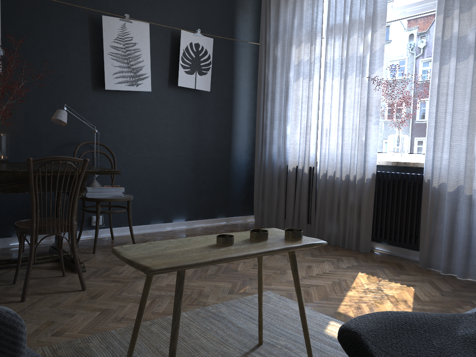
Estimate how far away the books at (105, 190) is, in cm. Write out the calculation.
Edges: (87, 191), (124, 190)
True size ≈ 32.1 cm
Size in pixels = √((124 − 87)² + (191 − 190)²) = 37 px
Focal length ≈ 410 px
Depth = focal length × true size / size in pixels = 410 × 32.1 / 37 = 355.7 cm
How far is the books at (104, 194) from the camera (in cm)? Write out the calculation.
Edges: (85, 194), (123, 193)
True size ≈ 32.4 cm
Size in pixels = √((123 − 85)² + (194 − 193)²) = 38 px
Depth = focal length × true size / size in pixels = 410 × 32.4 / 38 = 349.6 cm
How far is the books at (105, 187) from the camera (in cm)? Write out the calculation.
Edges: (86, 186), (124, 188)
True size ≈ 32.8 cm
Size in pixels = √((124 − 86)² + (188 − 186)²) = 38 px
Depth = focal length × true size / size in pixels = 410 × 32.8 / 38 = 353.9 cm
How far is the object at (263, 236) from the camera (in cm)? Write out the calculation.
Edges: (216, 239), (302, 232)
True size ≈ 32.8 cm
Size in pixels = √((302 − 216)² + (239 − 232)²) = 86 px
Depth = focal length × true size / size in pixels = 410 × 32.8 / 86 = 156.4 cm
